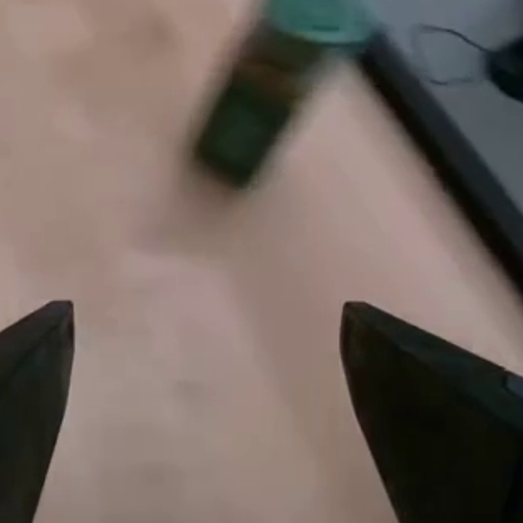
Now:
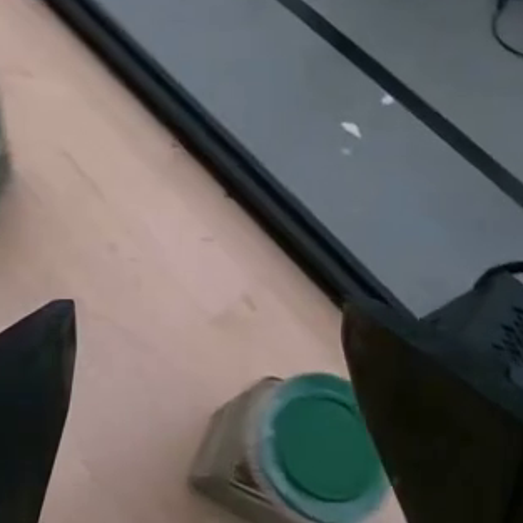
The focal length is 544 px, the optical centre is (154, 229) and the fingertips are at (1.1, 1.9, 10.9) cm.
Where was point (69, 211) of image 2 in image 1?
[329, 209]
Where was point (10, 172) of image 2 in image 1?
[279, 157]
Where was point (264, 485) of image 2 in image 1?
out of view
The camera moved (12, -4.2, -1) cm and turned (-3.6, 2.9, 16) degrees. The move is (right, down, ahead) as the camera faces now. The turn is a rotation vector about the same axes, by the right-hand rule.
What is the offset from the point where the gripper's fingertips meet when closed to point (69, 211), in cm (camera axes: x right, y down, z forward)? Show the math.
In image 1: (329, 209)
Lens distortion: small
Corrected for the turn = (329, 209) rotated by (3.6, -2.9, -16) degrees = (284, 132)
Disparity in x = 284 - 69 = 215 px
Pixels from centre = 284 - 154 = 130 px
Depth = (focal length * move right - pixels from centre * move ahead) / disparity = (544 * 12 - 130 * (-1)) / 215 = (6528 - (-130)) / 215 = 6658 / 215 = 31.0 cm
Right of the camera = (x - centre x) * depth / focal length = (69 - 154) * 31.0 / 544 = -4.8 cm
Down from the camera = (y - centre y) * depth / focal length = (211 - 229) * 31.0 / 544 = -1.0 cm
From the fingertips = (right, down, depth) - fingertips = (-4.8, -1.0, 31.0) - (1.1, 1.9, 10.9) = (-5.9, -2.9, 20.1) cm
Between the fingers? no
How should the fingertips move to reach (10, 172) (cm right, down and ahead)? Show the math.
In image 1: (279, 157)
Lens distortion: small
Corrected for the turn = (279, 157) rotated by (3.6, -2.9, -16) degrees = (223, 95)
Disparity in x = 223 - 10 = 213 px
Pixels from centre = 223 - 154 = 69 px
Depth = (focal length * move right - pixels from centre * move ahead) / disparity = (544 * 12 - 69 * (-1)) / 213 = (6528 - (-69)) / 213 = 6597 / 213 = 31.0 cm
Right of the camera = (x - centre x) * depth / focal length = (10 - 154) * 31.0 / 544 = -8.2 cm
Down from the camera = (y - centre y) * depth / focal length = (172 - 229) * 31.0 / 544 = -3.2 cm
From the fingertips = (right, down, depth) - fingertips = (-8.2, -3.2, 31.0) - (1.1, 1.9, 10.9) = (-9.3, -5.1, 20.1) cm
Between the fingers? no
